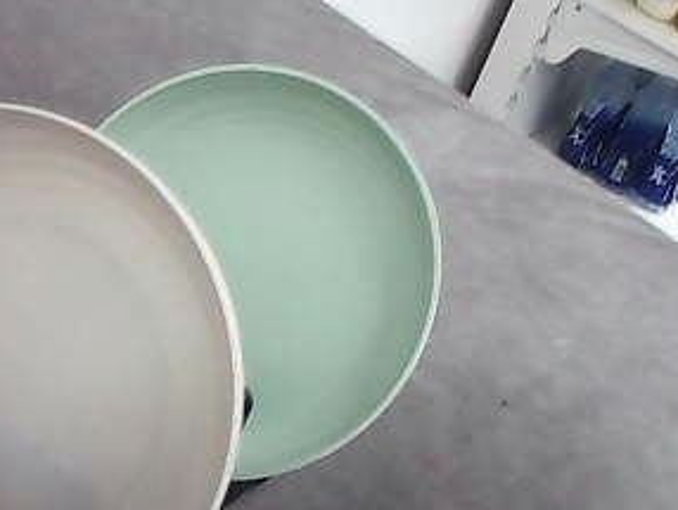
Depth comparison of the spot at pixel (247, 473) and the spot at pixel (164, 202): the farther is the spot at pixel (247, 473).
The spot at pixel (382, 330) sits 51.9 cm from the camera.
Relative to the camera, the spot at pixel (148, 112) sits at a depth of 55.6 cm.
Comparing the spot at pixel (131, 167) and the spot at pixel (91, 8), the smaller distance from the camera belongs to the spot at pixel (131, 167).
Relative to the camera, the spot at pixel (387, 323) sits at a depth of 51.8 cm.
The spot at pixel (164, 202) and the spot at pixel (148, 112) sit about 17.9 cm from each other.
